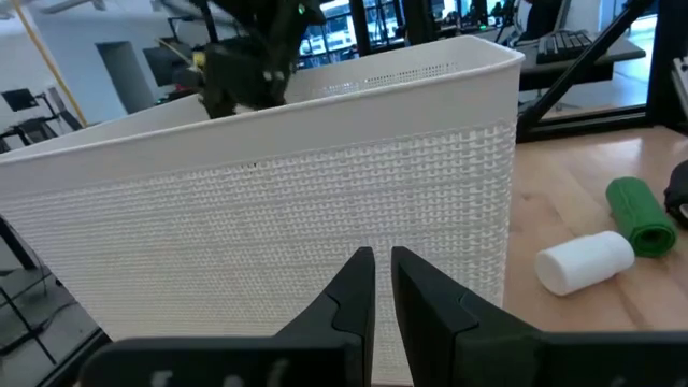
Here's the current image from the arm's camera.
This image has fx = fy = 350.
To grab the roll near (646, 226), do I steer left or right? right
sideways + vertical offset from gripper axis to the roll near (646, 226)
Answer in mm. right 257; down 74
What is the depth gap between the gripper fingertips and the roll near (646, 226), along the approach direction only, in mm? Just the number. 185
